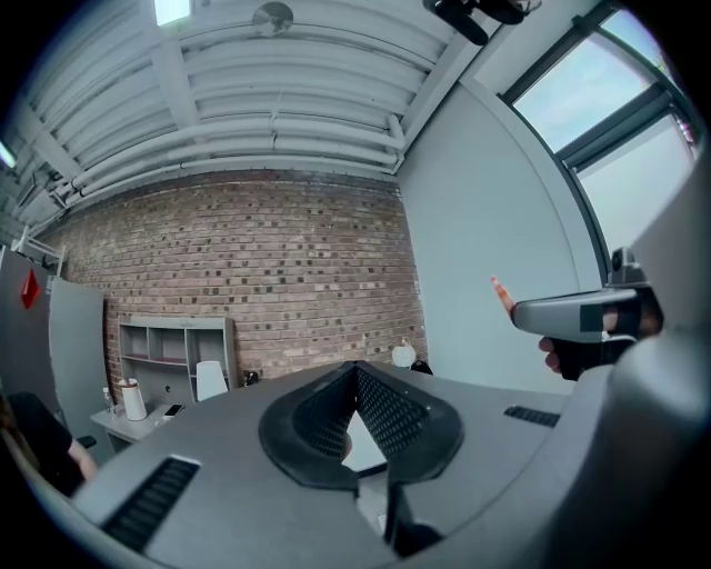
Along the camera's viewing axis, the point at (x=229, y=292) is 92.5 centimeters out.
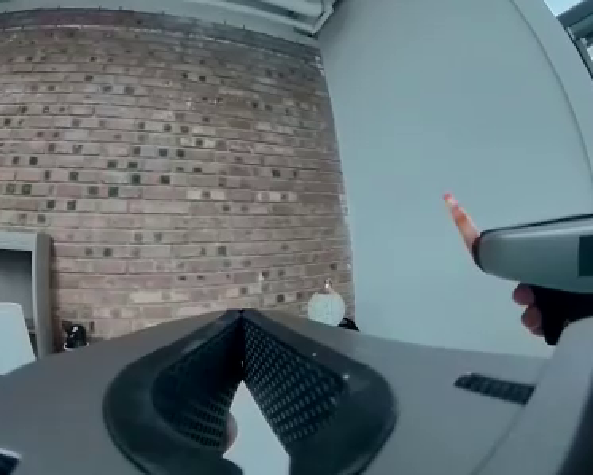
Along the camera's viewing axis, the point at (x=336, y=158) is 131.4 centimeters out.
